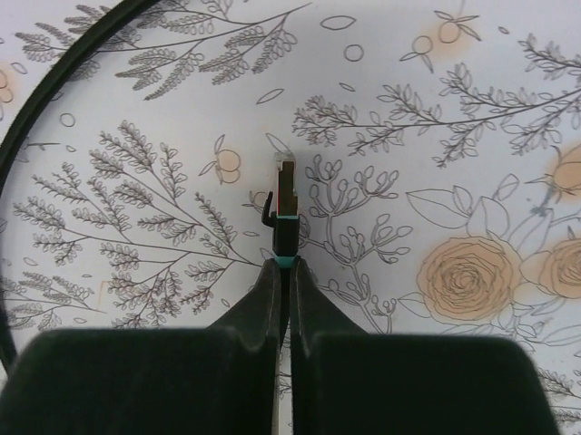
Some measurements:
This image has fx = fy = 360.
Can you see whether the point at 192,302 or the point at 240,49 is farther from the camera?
the point at 192,302

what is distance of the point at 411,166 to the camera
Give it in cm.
13.3 cm

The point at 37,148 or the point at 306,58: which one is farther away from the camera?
the point at 37,148

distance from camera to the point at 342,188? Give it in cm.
13.9 cm

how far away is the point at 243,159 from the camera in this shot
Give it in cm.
14.1 cm

